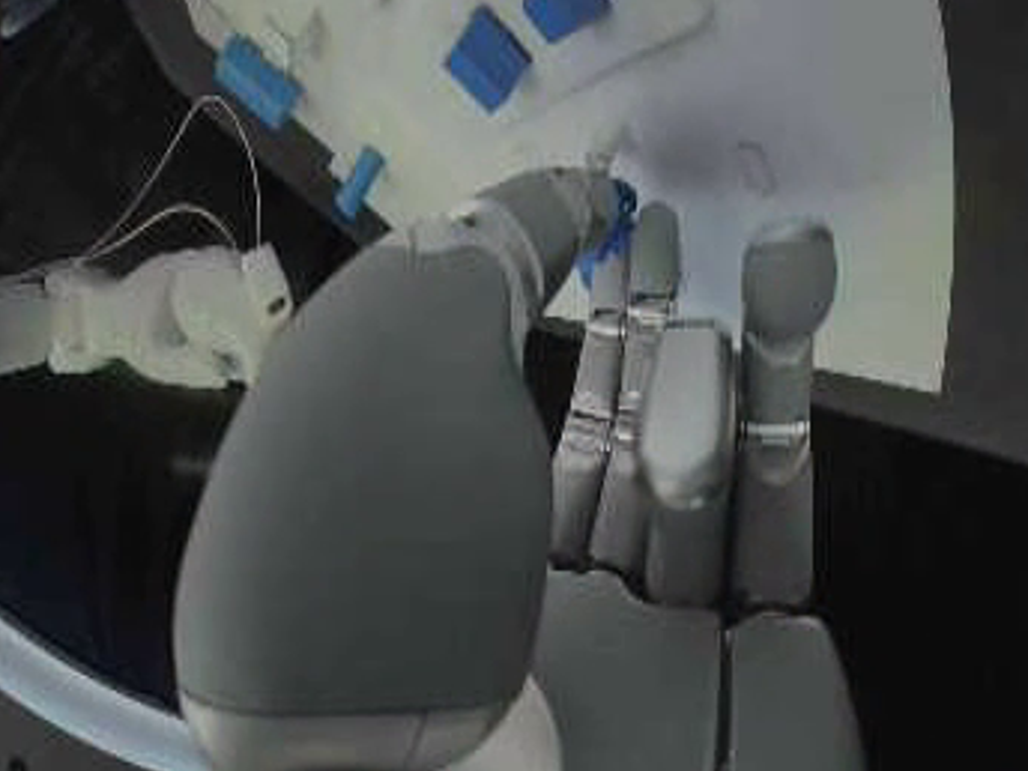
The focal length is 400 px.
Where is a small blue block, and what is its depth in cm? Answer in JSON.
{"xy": [485, 61], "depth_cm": 11.4}
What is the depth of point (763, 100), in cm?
9.2
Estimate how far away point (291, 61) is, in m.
0.180
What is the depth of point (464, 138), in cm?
19.8
